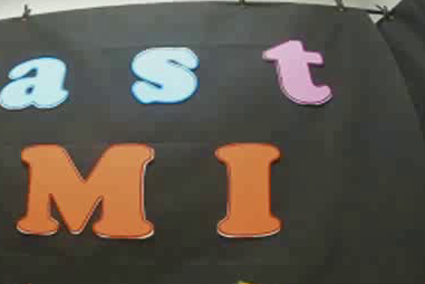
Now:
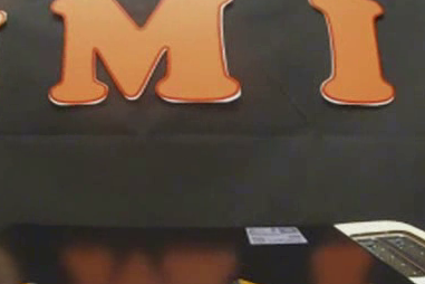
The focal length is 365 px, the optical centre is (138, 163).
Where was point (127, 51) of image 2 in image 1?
[73, 198]
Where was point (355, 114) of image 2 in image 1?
[246, 243]
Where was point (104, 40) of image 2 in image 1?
[57, 188]
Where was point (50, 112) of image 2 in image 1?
[17, 237]
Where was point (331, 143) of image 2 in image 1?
[228, 266]
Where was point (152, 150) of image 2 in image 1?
[90, 268]
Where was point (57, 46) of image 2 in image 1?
[23, 188]
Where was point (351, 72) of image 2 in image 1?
[244, 212]
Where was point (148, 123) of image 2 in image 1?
[87, 250]
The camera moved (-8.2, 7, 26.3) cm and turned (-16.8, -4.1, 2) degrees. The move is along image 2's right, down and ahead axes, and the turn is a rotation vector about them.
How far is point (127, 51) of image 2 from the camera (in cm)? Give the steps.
Match in image 1: (73, 198)
Lens distortion: too large to triangulate
Estimated depth ≈ 70.8 cm
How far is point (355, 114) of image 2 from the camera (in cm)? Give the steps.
Match in image 1: (246, 243)
Lens distortion: too large to triangulate
Estimated depth ≈ 63.2 cm
